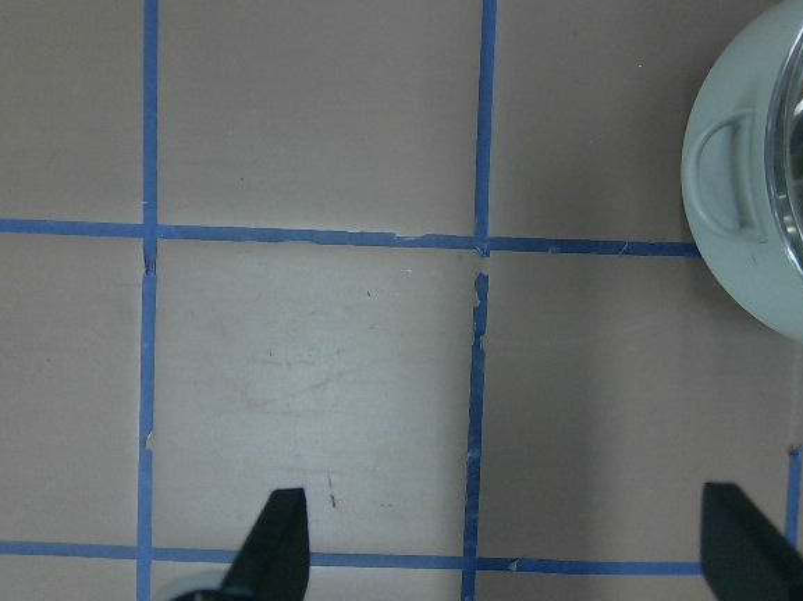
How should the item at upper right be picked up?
By its side handles, keeping it level
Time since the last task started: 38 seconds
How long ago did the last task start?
38 seconds
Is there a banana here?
No, there isn't one
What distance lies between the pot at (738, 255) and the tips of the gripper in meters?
approx. 0.280 m
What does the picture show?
A grey surface marked with a grid of blue lines, with a pale, glass-lidded pot partly in view at the upper right, a whitish object at the bottom left and two dark gripper fingers at the bottom edge.
